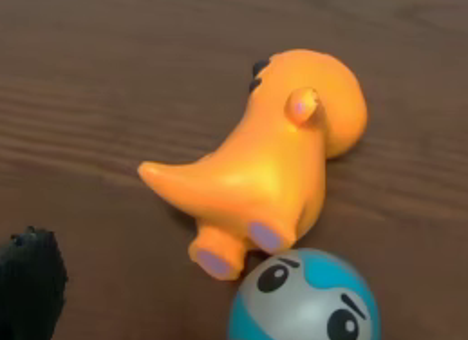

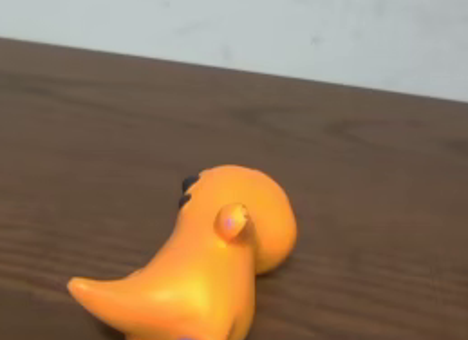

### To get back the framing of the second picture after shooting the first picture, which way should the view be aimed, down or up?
up

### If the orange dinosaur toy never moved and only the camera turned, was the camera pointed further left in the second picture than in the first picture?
no

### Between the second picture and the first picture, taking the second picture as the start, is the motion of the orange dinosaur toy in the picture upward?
yes

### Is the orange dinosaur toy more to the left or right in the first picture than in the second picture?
right

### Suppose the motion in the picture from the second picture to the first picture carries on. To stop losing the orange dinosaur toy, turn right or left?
right

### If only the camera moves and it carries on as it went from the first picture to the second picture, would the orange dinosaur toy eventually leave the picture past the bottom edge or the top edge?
the bottom edge

